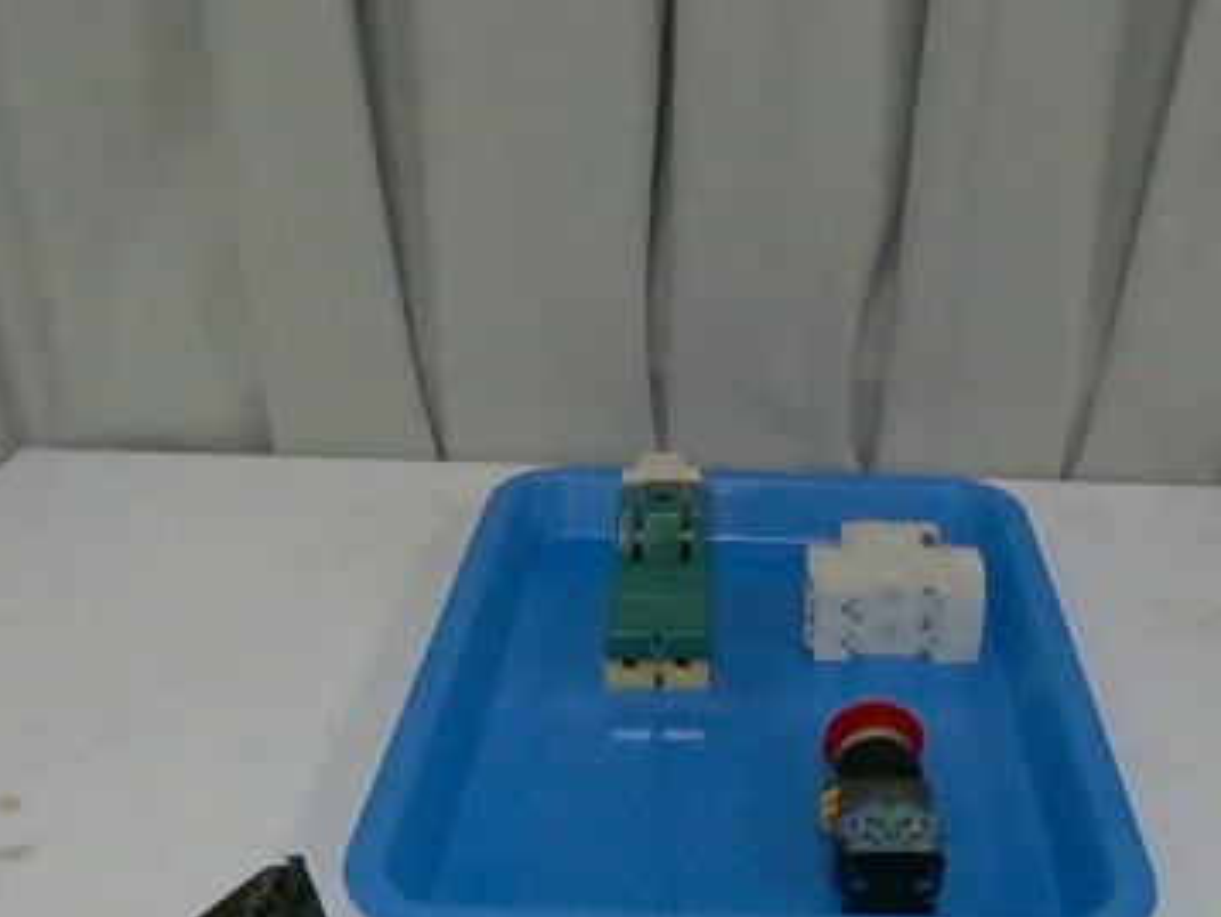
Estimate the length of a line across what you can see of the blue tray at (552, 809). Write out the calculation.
Physical span ≈ 25.9 cm
Edges: (409, 706), (1100, 724)
Span in pixels = sqrt((1100 - 409)^2 + (724 - 706)^2) = 691 px
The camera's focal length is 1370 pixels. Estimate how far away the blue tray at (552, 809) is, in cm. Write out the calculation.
Distance = focal length * physical span / span in pixels = 1370 * 25.9 / 691 = 51.4 cm
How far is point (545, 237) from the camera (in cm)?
69.1
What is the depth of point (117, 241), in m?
0.70
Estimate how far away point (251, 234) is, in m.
0.69
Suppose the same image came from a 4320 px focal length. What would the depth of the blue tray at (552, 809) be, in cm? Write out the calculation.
Distance = focal length * physical span / span in pixels = 4320 * 25.9 / 691 = 161.9 cm
